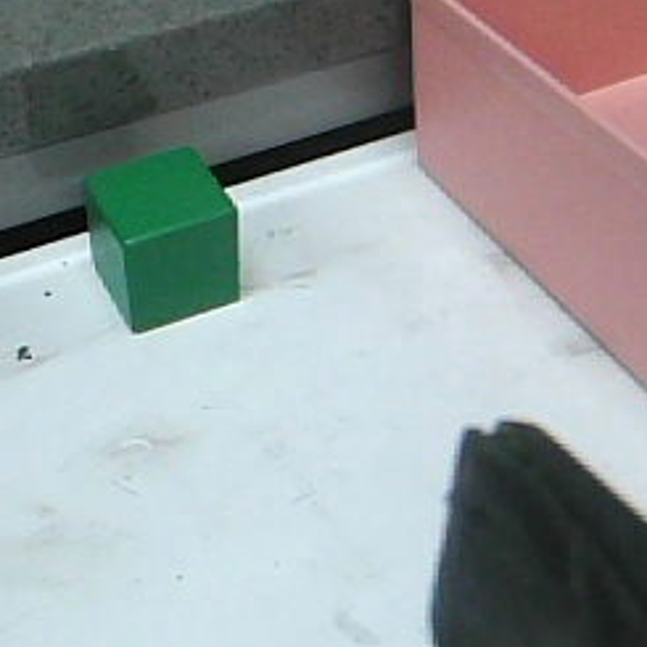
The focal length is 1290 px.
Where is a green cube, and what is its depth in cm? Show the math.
Pixel: (162, 220)
Edge pixels: (143, 160), (187, 315)
Size in pixels = sqrt((187 - 143)^2 + (315 - 160)^2) = 161 px
Actual size: about 6.5 cm
Distance = focal length * actual size / size in pixels = 1290 * 6.5 / 161 = 52.1 cm
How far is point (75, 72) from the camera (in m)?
0.520
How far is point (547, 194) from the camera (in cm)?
49.9
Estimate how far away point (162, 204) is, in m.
0.509
